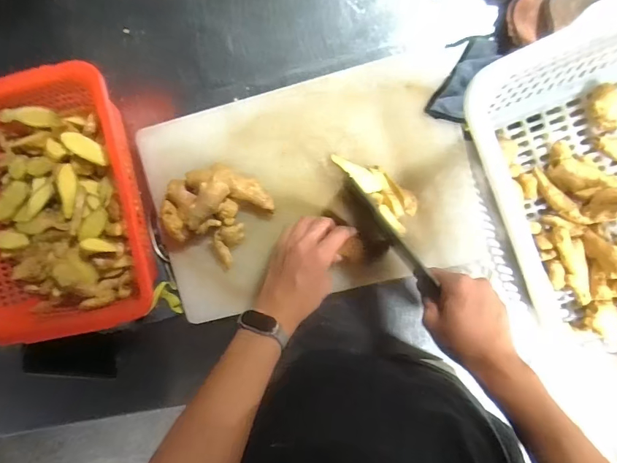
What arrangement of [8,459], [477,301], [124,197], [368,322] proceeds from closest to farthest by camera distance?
[477,301], [124,197], [368,322], [8,459]

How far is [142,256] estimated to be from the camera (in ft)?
1.807

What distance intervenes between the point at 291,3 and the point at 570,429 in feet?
1.961

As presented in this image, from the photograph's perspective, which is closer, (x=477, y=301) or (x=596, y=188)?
(x=477, y=301)

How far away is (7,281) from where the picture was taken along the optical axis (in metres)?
0.628

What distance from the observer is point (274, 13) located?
0.593 meters

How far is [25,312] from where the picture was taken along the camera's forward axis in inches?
23.94

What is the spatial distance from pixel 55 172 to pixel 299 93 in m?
0.356

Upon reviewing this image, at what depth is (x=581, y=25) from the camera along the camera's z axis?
412mm

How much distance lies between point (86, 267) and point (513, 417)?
1.819 feet

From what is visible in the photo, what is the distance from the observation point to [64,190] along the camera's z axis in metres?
0.573

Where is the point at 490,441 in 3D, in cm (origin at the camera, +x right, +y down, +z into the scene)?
(19.8, 22.9, 45.6)

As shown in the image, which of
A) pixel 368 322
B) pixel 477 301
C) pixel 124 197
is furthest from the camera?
pixel 368 322

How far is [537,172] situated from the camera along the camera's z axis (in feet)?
1.840

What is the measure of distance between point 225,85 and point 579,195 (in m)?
0.516

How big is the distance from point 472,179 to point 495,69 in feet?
0.592

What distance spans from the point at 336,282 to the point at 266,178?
0.582 feet

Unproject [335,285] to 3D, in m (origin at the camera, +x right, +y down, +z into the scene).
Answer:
(0.038, 0.076, 0.590)

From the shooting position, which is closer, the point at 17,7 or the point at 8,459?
the point at 17,7

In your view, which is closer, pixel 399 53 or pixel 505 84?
pixel 505 84

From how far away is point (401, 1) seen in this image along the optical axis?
583 millimetres

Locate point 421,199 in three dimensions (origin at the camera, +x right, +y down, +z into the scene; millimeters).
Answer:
(156, -45, 577)

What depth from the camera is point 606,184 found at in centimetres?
54.1
